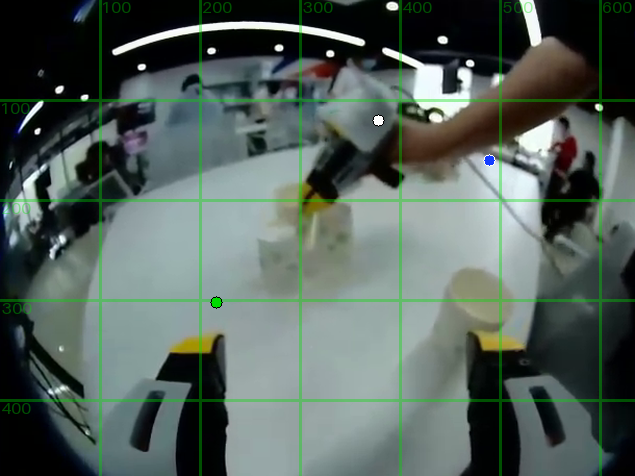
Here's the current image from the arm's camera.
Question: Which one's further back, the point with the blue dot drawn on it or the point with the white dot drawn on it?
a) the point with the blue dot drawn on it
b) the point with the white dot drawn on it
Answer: a

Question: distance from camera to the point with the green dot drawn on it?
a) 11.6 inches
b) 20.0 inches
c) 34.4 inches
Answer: a

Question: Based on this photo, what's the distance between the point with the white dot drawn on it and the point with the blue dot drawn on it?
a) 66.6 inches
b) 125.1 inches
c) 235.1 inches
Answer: a

